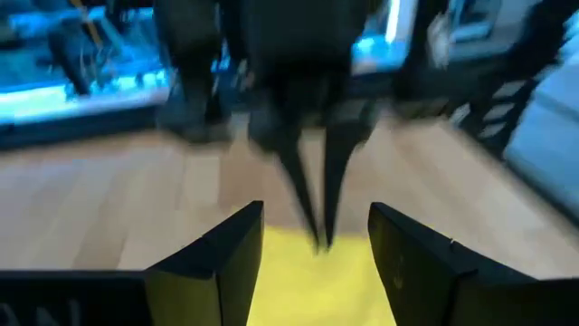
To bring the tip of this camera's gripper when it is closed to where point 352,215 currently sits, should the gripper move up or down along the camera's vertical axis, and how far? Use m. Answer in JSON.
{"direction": "down", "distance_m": 0.033}

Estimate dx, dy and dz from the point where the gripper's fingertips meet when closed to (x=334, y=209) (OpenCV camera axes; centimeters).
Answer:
(1.5, 0.7, 6.3)

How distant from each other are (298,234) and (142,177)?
22.7 cm

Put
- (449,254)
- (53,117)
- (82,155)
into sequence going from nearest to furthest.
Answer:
(449,254), (82,155), (53,117)

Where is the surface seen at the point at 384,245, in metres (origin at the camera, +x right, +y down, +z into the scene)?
(0.028, 0.025, 0.090)

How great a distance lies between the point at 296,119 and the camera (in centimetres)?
16.9

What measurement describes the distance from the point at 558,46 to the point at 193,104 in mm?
651

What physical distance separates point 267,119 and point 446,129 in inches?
13.22

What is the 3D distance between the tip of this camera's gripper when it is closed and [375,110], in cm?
8.9

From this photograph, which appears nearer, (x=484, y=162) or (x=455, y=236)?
(x=455, y=236)

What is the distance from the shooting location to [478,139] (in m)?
0.389

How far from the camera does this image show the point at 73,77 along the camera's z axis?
1828 millimetres

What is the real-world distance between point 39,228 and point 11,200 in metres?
0.086

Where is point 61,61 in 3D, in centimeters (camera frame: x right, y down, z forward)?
(-137.3, -62.1, 172.1)

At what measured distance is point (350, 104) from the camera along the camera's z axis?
173 millimetres

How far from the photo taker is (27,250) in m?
0.303

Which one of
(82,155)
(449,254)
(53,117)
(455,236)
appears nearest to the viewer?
(449,254)

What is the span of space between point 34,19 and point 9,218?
5.700 ft

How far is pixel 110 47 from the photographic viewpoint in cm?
222.5

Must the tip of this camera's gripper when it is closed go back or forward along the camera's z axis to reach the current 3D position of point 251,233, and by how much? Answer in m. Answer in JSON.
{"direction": "back", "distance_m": 0.028}

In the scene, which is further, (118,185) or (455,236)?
(118,185)

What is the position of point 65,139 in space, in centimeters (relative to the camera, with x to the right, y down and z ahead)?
(-35.9, -4.2, 45.9)

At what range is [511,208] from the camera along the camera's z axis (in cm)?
29.4

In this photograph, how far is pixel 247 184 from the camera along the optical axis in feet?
1.164

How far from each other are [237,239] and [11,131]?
600mm

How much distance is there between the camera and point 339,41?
0.435 ft

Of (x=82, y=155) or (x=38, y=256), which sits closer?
(x=38, y=256)
